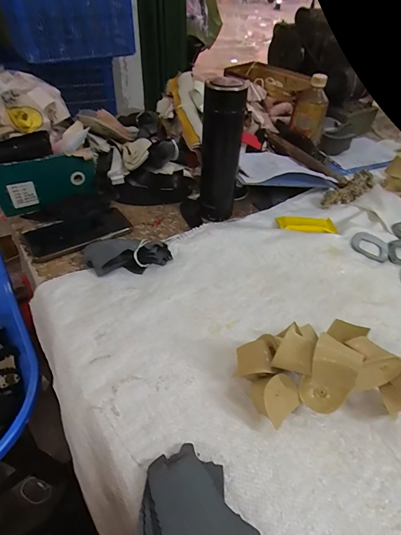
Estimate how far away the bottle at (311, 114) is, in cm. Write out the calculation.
Edges: (319, 73), (303, 136)
Real span: about 14.9 cm
Span in pixels = sqrt((319 - 303)^2 + (136 - 73)^2) = 65 px
Focal length: about 320 px
Depth = focal length * real span / span in pixels = 320 * 14.9 / 65 = 73.4 cm
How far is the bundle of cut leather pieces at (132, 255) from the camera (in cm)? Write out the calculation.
Edges: (84, 258), (171, 254)
Real span: about 13.1 cm
Span in pixels = sqrt((171 - 84)^2 + (258 - 254)^2) = 87 px
Depth = focal length * real span / span in pixels = 320 * 13.1 / 87 = 48.2 cm
